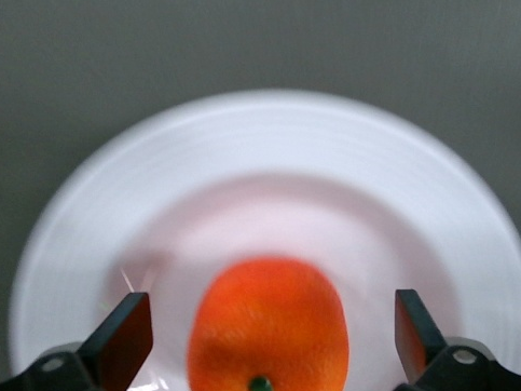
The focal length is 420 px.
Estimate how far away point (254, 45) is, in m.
0.18
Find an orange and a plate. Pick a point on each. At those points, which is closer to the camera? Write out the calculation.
Orange: pixel (268, 349), depth ~ 14.5 cm
Plate: pixel (323, 179), depth ~ 17.6 cm
Comparison: 14.5 < 17.6
Closer to the camera: orange
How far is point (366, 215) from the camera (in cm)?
18.2
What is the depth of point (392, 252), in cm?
18.6
